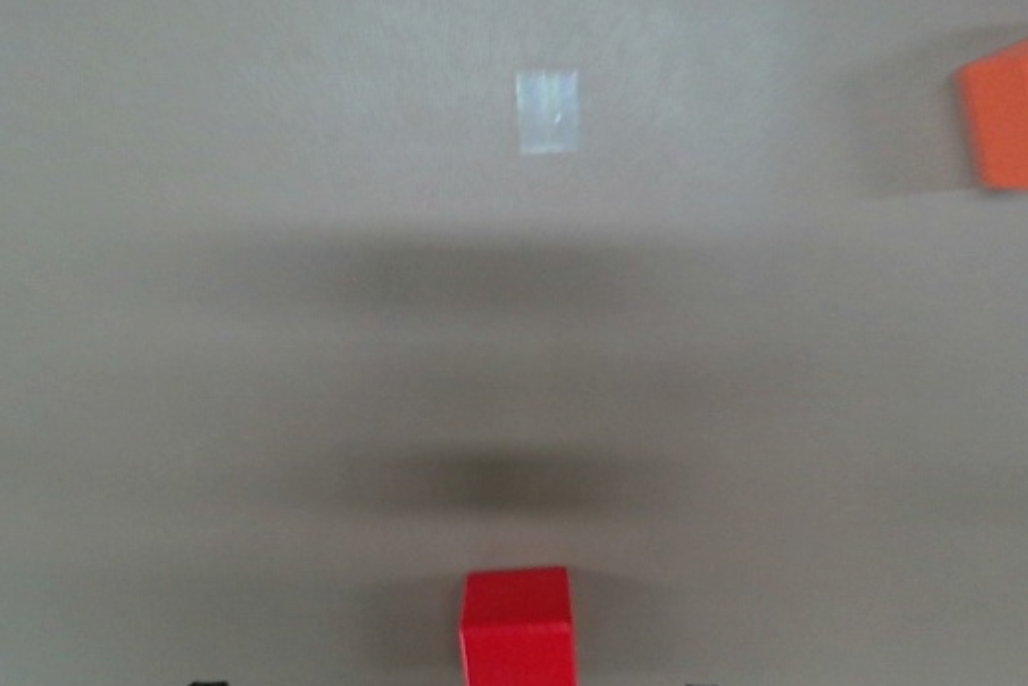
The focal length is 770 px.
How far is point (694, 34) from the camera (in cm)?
29.7
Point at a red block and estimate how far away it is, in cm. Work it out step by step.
Position in the image: (515, 611)
Edge pixels: (462, 647), (573, 639)
Span in the image = √((573 - 462)² + (647 - 639)²) = 111 px
Real span ≈ 4.8 cm
Distance = focal length · real span / span in the image = 770 · 4.8 / 111 = 33.3 cm
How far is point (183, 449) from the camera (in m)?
0.35
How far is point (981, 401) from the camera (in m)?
0.34
